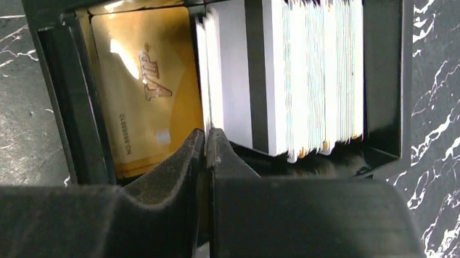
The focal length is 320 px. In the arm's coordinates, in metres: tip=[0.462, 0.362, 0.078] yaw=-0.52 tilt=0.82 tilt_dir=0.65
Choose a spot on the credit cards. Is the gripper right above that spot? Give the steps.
Credit cards: pixel (291, 72)
Spot straight below the gripper: (179, 117)
Error right in the picture ≈ 0.046 m
Error up in the picture ≈ 0.028 m
Picture right, in the arm's axes = (cos(yaw), sin(yaw)) = (cos(-0.52), sin(-0.52)) = (0.868, -0.497)
Picture up, in the arm's axes = (-sin(yaw), cos(yaw)) = (0.497, 0.868)
Move = error right · picture right + error up · picture up = 0.046 · (0.868, -0.497) + 0.028 · (0.497, 0.868) = (0.054, 0.001) m
Target = tip + move = (0.462, 0.362) + (0.054, 0.001) = (0.516, 0.363) m
Distance to move = √(0.054² + 0.001²) = 0.054 m
Lined up (within 0.02 m)? 0.054 ≥ 0.02, so no
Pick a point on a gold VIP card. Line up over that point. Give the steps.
Gold VIP card: pixel (142, 91)
Spot straight below the gripper: (179, 117)
Error right in the picture ≈ -0.022 m
Error up in the picture ≈ 0.017 m
Picture right, in the arm's axes = (cos(yaw), sin(yaw)) = (cos(-0.52), sin(-0.52)) = (0.868, -0.497)
Picture up, in the arm's axes = (-sin(yaw), cos(yaw)) = (0.497, 0.868)
Move = error right · picture right + error up · picture up = -0.022 · (0.868, -0.497) + 0.017 · (0.497, 0.868) = (-0.011, 0.026) m
Target = tip + move = (0.462, 0.362) + (-0.011, 0.026) = (0.451, 0.388) m
Distance to move = √((-0.011)² + 0.026²) = 0.028 m
Lined up before the move (within 0.02 m)? 0.028 ≥ 0.02, so no
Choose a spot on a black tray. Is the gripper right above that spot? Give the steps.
Black tray: pixel (389, 59)
Spot straight below the gripper: (179, 117)
Error right in the picture ≈ 0.105 m
Error up in the picture ≈ 0.035 m
Picture right, in the arm's axes = (cos(yaw), sin(yaw)) = (cos(-0.52), sin(-0.52)) = (0.868, -0.497)
Picture up, in the arm's axes = (-sin(yaw), cos(yaw)) = (0.497, 0.868)
Move = error right · picture right + error up · picture up = 0.105 · (0.868, -0.497) + 0.035 · (0.497, 0.868) = (0.109, -0.022) m
Target = tip + move = (0.462, 0.362) + (0.109, -0.022) = (0.571, 0.340) m
Distance to move = √(0.109² + (-0.022)²) = 0.111 m
Lined up (within 0.02 m)? 0.111 ≥ 0.02, so no
